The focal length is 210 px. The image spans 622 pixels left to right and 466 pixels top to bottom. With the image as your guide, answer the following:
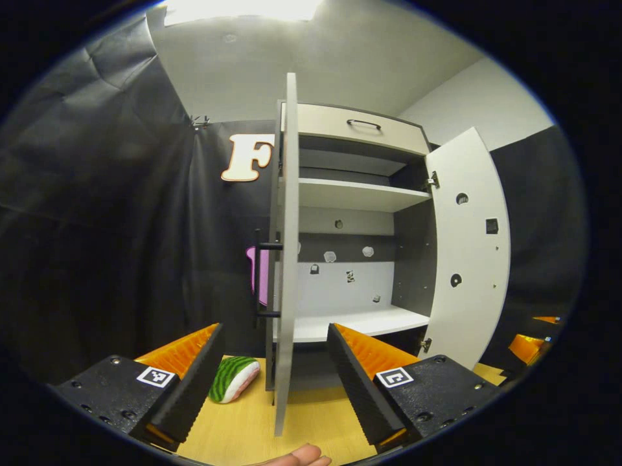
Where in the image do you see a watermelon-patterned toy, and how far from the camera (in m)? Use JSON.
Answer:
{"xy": [227, 380], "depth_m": 0.434}

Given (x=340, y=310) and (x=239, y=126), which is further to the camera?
(x=239, y=126)

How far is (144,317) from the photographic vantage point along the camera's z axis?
1.558 feet

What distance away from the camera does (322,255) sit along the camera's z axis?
0.69 meters

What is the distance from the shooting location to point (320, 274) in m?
0.69

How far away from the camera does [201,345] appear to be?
9.9 cm

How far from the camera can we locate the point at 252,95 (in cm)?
119.6

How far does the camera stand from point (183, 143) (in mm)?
733

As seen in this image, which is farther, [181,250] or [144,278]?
[181,250]

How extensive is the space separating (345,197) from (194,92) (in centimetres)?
164.5

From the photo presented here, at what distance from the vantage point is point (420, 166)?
56.0 centimetres

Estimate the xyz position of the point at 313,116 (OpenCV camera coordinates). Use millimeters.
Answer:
(21, -355, 480)

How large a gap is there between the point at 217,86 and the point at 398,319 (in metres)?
2.00

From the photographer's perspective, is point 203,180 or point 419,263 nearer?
point 419,263

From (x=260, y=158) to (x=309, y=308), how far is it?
2.322ft

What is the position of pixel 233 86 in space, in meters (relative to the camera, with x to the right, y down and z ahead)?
(-0.547, -1.353, 1.178)

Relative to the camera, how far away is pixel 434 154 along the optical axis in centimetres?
48.8

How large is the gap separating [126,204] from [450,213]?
35.67 inches
